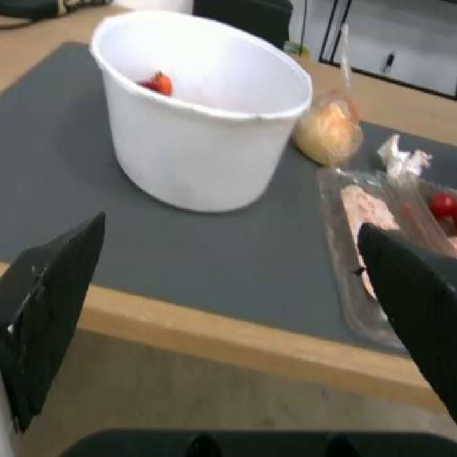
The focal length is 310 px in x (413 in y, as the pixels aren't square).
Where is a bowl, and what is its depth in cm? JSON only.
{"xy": [201, 127], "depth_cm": 24.6}
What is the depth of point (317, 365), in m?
0.238
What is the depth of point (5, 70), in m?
0.423
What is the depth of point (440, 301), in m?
0.080
